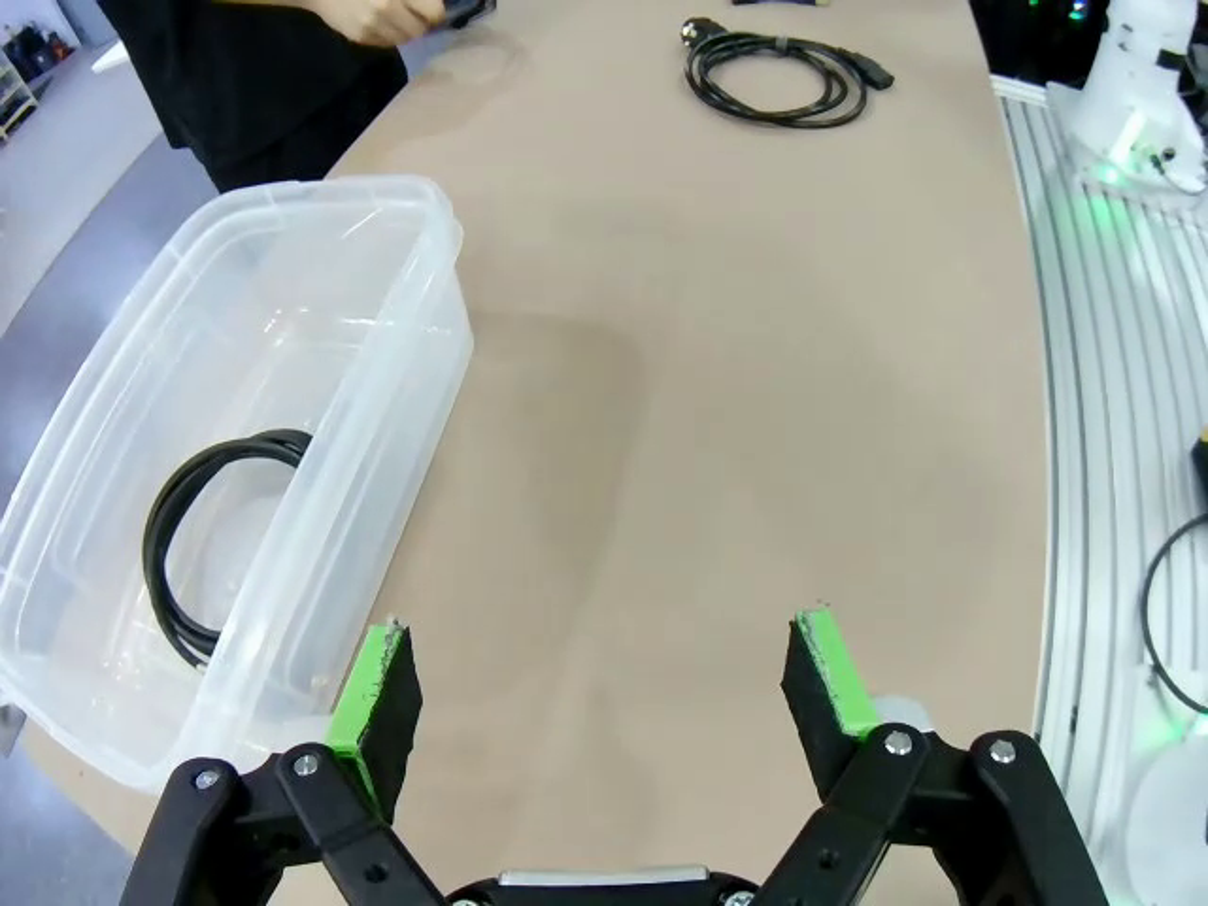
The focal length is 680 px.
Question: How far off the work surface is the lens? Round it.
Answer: About 32 centimeters

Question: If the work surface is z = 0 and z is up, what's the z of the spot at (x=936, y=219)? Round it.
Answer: About 0 centimeters

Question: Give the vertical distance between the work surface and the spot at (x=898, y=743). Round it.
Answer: About 22 centimeters

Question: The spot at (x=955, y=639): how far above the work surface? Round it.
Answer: About 0 centimeters

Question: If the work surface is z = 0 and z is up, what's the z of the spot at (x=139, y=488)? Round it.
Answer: About 4 centimeters

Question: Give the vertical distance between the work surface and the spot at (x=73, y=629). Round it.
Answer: About 5 centimeters

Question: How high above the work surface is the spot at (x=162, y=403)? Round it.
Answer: About 6 centimeters

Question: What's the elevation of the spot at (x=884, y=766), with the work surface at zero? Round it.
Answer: About 22 centimeters

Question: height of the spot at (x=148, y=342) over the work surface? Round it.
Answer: About 9 centimeters

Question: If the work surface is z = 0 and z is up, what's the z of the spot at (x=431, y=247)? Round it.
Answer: About 11 centimeters

